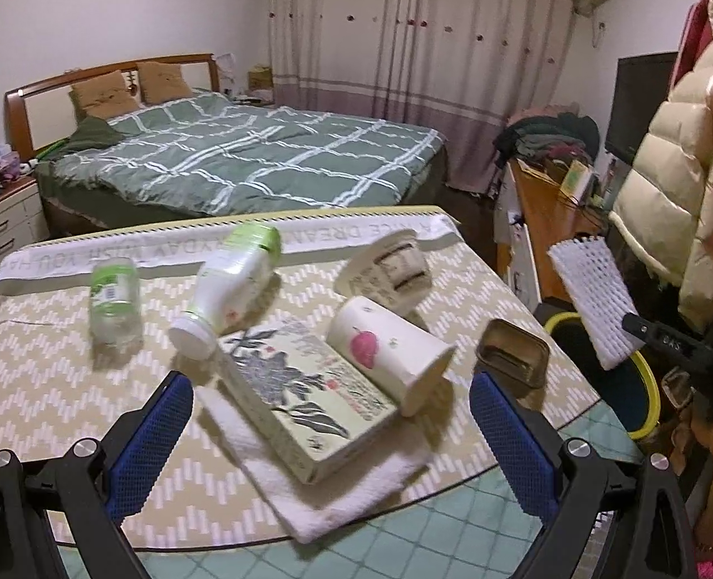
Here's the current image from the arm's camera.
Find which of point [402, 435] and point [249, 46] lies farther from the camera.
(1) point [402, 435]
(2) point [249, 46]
2

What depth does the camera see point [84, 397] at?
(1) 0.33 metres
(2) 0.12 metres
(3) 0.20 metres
3

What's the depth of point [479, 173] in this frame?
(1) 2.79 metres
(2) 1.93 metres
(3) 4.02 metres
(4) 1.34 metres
1

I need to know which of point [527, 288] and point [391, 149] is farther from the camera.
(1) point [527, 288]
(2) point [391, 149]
2

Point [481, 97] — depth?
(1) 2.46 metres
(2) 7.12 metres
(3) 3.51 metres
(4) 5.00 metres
1

